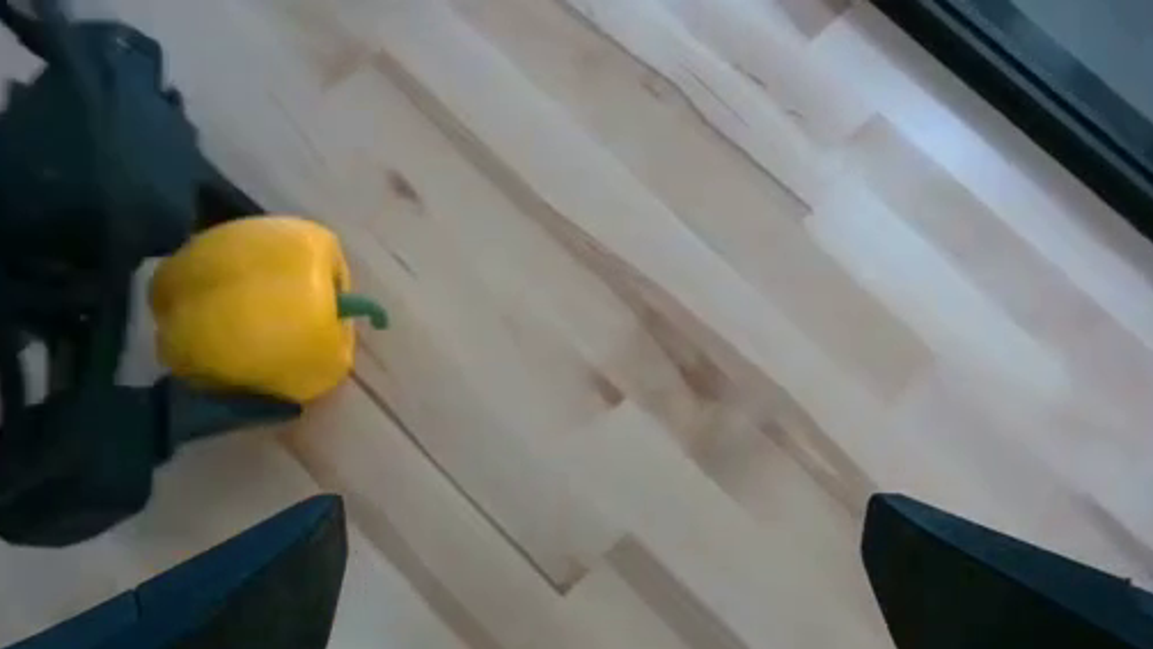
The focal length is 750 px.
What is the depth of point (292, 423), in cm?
34.5
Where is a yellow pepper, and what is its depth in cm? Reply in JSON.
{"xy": [253, 306], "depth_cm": 28.3}
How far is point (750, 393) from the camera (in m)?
0.366
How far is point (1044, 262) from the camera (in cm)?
39.6
